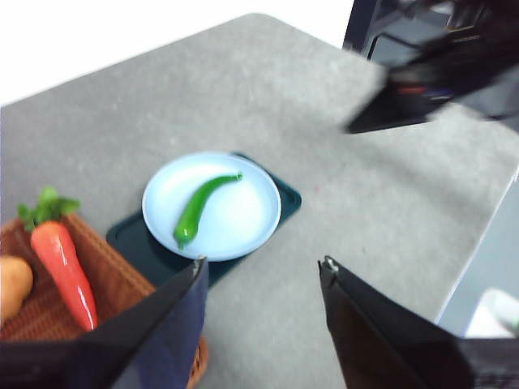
- Give the sideways direction in the photo in which the pepper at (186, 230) must be moved to align with the gripper.
- Right
- Relative to the photo, should the plate at (242, 211) be pushed down or up so it arrives at the wicker basket at (44, 319)?
- Down
- To reach the tan potato, does the pepper need to go left or right, judging by the image?
- Left
